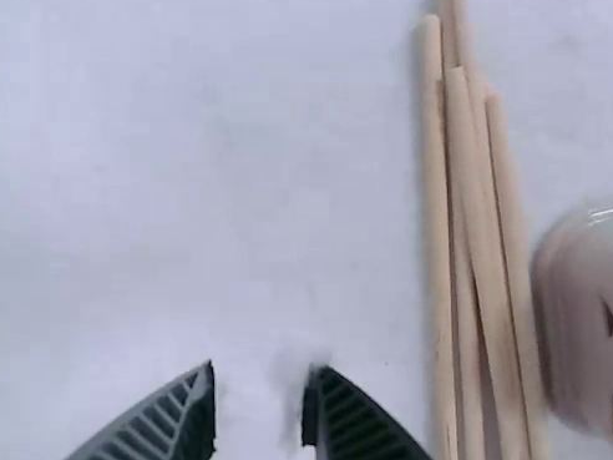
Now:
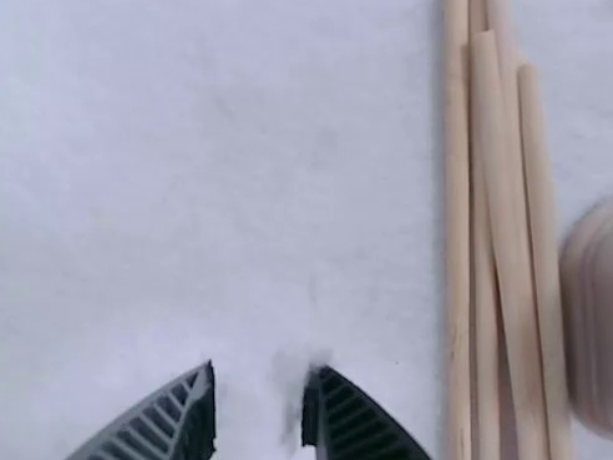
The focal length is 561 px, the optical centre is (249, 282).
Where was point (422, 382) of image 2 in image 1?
[411, 381]
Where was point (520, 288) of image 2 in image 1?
[496, 294]
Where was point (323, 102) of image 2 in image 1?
[316, 130]
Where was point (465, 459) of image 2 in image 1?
[451, 452]
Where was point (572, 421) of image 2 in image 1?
[549, 417]
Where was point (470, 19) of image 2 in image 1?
[443, 57]
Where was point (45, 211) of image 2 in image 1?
[69, 228]
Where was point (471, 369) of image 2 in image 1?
[455, 369]
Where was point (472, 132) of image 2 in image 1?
[448, 155]
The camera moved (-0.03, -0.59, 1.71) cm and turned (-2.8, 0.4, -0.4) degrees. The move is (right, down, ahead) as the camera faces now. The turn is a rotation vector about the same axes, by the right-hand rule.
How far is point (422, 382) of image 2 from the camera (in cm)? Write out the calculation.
Same point in image 1: (411, 381)
Lens distortion: small
Corrected for the turn = (411, 381) rotated by (2.8, -0.4, 0.4) degrees = (405, 354)
Shift in y = 354 − 382 = -28 px
Pixels from centre = 354 − 282 = 72 px
Depth = (focal length × move down − pixels from centre × move ahead) ÷ shift = (561 × (-0.59) − 72 × 1.71) ÷ (-28) = (-330.99 − 123.12) ÷ (-28) = -454.11 ÷ (-28) = 16.2 cm
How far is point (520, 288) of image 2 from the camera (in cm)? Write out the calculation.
Same point in image 1: (496, 294)
Lens distortion: small
Corrected for the turn = (496, 294) rotated by (2.8, -0.4, 0.4) degrees = (491, 268)
Shift in x = 491 − 520 = -29 px
Pixels from centre = 491 − 249 = 242 px
Depth = (focal length × move right − pixels from centre × move ahead) ÷ shift = (561 × (-0.03) − 242 × 1.71) ÷ (-29) = (-16.83 − 413.82) ÷ (-29) = -430.65 ÷ (-29) = 14.8 cm
